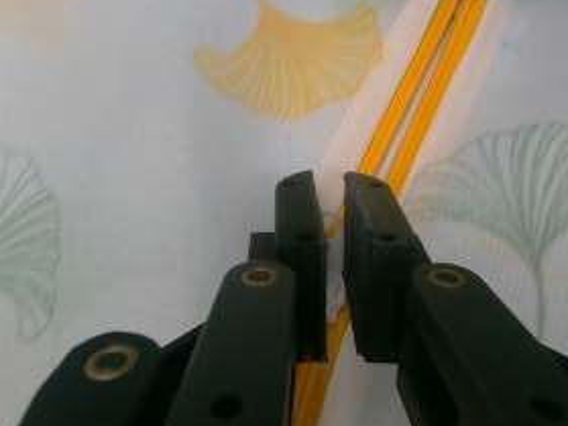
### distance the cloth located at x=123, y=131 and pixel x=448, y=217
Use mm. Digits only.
90

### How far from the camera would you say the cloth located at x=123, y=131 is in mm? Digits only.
123

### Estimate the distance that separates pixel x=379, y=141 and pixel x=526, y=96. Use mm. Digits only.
44

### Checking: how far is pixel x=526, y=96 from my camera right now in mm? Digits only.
121

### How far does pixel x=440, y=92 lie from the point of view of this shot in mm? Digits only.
121

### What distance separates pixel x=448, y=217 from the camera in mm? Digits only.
112

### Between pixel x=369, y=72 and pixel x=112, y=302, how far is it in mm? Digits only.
92

